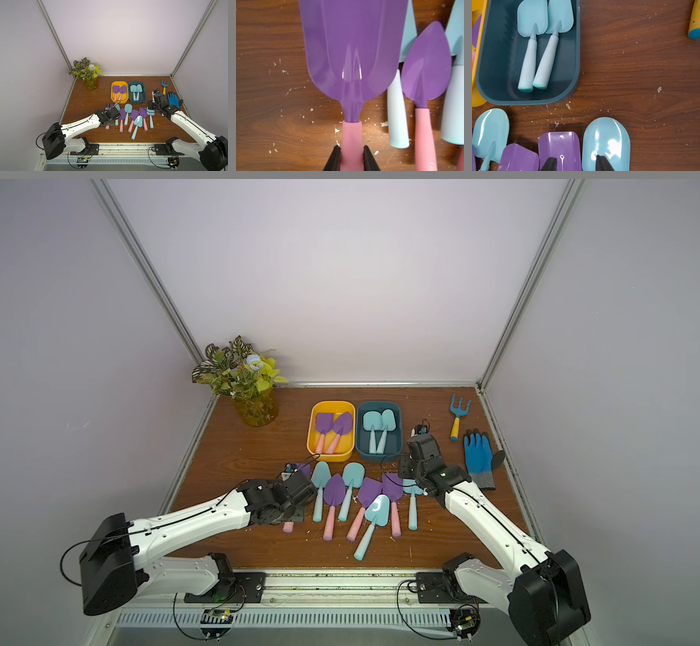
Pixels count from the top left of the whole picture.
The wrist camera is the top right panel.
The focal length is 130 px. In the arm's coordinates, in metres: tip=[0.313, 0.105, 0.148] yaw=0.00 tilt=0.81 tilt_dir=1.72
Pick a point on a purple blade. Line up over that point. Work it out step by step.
Purple blade: at (561, 150)
Going straight down, the gripper lands at: (585, 151)
Gap right in the picture ~ -0.039 m
Gap up in the picture ~ 0.000 m
Picture right, in the arm's axes = (cos(yaw), sin(yaw)) = (cos(0.00), sin(0.00)) = (1.000, 0.000)
Picture up, in the arm's axes = (-sin(yaw), cos(yaw)) = (0.000, 1.000)
Move = gap right * picture right + gap up * picture up = -0.039 * (1.000, 0.000) + 0.000 * (0.000, 1.000) = (-0.039, 0.000) m
Target = tip + move = (0.313, 0.105) + (-0.039, 0.000) = (0.274, 0.105) m
Length of the move = sqrt((-0.039)**2 + 0.000**2) = 0.039 m
Lined up already (within 0.02 m)? 0.039 >= 0.02, so no
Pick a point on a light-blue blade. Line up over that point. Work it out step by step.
Light-blue blade: at (607, 142)
Going straight down, the gripper lands at: (585, 151)
Gap right in the picture ~ 0.034 m
Gap up in the picture ~ 0.012 m
Picture right, in the arm's axes = (cos(yaw), sin(yaw)) = (cos(0.00), sin(0.00)) = (1.000, 0.000)
Picture up, in the arm's axes = (-sin(yaw), cos(yaw)) = (0.000, 1.000)
Move = gap right * picture right + gap up * picture up = 0.034 * (1.000, 0.000) + 0.012 * (0.000, 1.000) = (0.034, 0.012) m
Target = tip + move = (0.313, 0.105) + (0.034, 0.012) = (0.347, 0.117) m
Length of the move = sqrt(0.034**2 + 0.012**2) = 0.036 m
Lined up already (within 0.02 m)? 0.036 >= 0.02, so no
